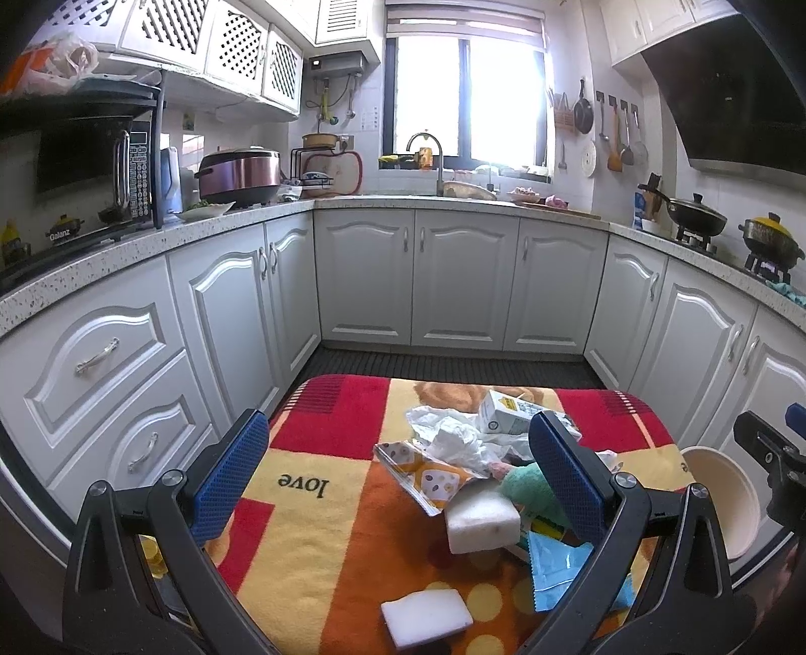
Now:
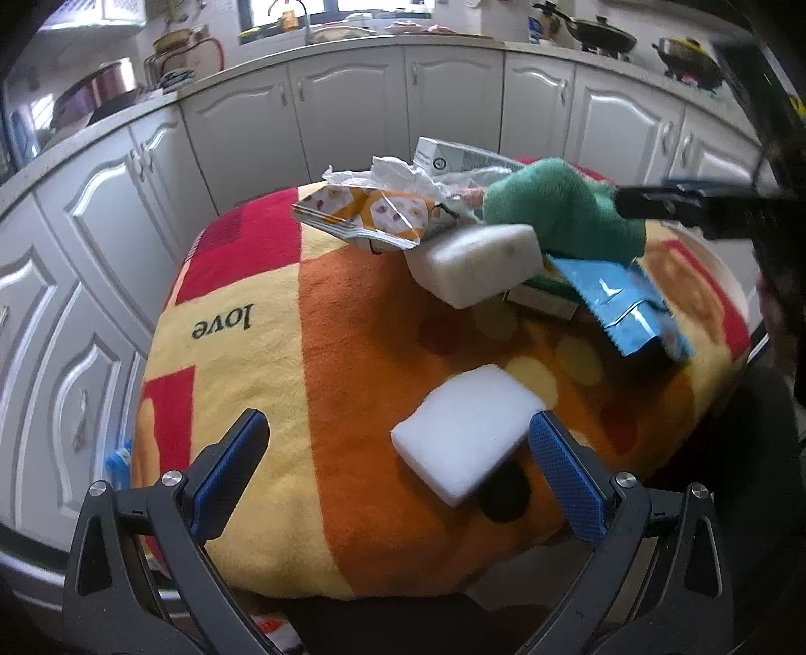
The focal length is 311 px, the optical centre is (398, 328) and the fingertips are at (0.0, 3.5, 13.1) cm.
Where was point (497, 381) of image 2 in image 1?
[455, 600]
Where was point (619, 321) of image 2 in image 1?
[547, 589]
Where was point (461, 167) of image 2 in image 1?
[509, 430]
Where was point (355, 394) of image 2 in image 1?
[373, 572]
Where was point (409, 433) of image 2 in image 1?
[390, 609]
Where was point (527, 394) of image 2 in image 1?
[465, 612]
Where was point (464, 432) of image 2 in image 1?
[421, 619]
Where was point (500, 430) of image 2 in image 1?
[441, 624]
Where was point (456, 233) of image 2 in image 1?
[475, 499]
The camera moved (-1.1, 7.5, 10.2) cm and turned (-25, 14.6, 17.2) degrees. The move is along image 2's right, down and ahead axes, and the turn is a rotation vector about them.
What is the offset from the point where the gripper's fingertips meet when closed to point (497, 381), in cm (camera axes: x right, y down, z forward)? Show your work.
Same point in image 1: (455, 600)
Lens distortion: too large to triangulate
Depth: about 13.6 cm
Right of the camera: about 4.5 cm
Down from the camera: about 2.4 cm
Offset = (right, down, depth) - fingertips = (4.5, 2.4, 13.6) - (0.0, 3.5, 13.1) = (4.5, -1.1, 0.5) cm
Between the fingers? maybe
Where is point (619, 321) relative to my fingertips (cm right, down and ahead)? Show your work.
Same point in image 1: (547, 589)
Lens distortion: too large to triangulate
Depth: about 13.0 cm
Right of the camera: about 11.3 cm
Down from the camera: about -0.4 cm
Offset = (right, down, depth) - fingertips = (11.3, -0.4, 13.0) - (0.0, 3.5, 13.1) = (11.3, -3.9, -0.1) cm
Between the fingers? no
